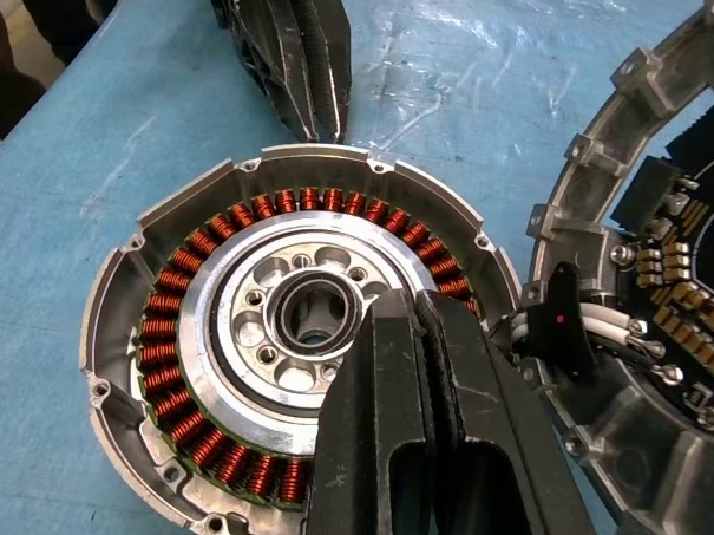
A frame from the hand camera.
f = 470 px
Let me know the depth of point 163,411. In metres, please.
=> 0.096 m
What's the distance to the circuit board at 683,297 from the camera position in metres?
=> 0.079 m
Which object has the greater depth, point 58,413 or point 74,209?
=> Point 74,209
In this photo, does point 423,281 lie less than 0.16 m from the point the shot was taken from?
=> Yes
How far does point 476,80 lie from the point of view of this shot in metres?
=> 0.224 m
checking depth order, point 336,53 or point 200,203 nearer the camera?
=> Point 200,203
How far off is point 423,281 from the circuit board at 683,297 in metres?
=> 0.053 m
